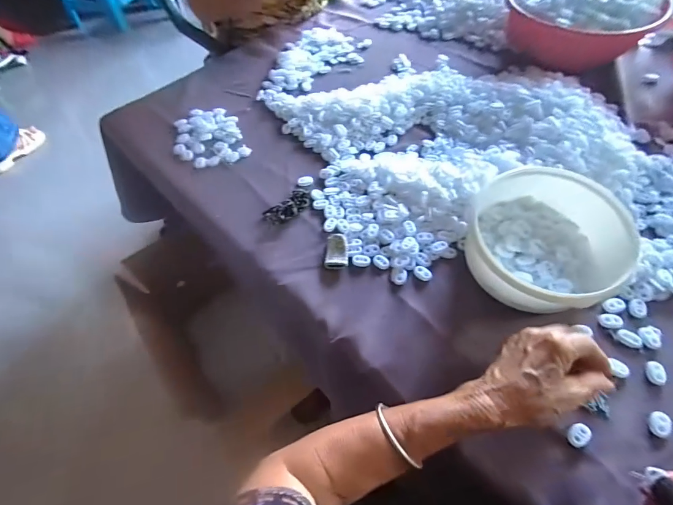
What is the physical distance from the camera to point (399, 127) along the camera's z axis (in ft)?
1.871

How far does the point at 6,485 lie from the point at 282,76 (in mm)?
1521

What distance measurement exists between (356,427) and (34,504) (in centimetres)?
147.3

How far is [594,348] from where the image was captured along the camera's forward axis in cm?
29.9

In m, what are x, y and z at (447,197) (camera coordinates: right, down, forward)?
(0.144, -0.072, 0.452)

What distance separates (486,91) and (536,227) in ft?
0.893

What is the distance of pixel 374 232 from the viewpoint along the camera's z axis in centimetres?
45.2

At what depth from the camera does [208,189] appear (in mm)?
521

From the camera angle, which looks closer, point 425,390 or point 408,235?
point 425,390

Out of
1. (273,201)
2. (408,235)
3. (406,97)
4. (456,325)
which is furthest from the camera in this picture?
(406,97)

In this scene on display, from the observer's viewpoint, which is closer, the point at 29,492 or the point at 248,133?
the point at 248,133

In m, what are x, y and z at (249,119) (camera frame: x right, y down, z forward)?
(-0.153, -0.233, 0.607)

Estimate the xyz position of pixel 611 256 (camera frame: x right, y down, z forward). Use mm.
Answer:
(304, 4, 383)

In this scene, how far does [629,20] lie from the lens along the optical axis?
51.7cm

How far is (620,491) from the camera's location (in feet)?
0.983

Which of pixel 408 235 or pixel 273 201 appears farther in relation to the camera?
pixel 273 201

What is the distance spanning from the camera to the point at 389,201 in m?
0.479

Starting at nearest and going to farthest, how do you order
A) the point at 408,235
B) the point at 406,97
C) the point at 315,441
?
the point at 315,441, the point at 408,235, the point at 406,97

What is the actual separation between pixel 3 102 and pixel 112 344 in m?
1.258

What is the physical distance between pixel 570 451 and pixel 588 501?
0.037m

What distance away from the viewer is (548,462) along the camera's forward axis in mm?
314

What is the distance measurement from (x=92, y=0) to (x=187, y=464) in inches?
87.34

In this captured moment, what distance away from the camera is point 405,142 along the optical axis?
560mm
